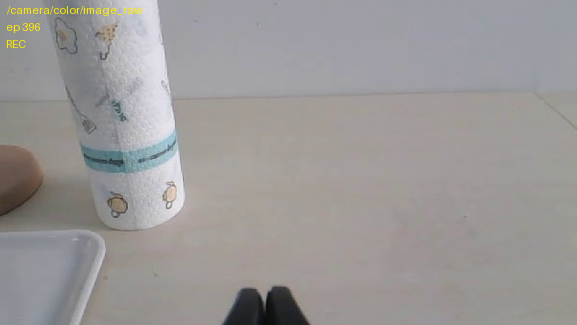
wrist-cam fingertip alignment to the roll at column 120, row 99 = left 11 centimeters; up 1 centimeter
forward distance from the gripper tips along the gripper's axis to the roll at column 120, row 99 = 26 centimeters
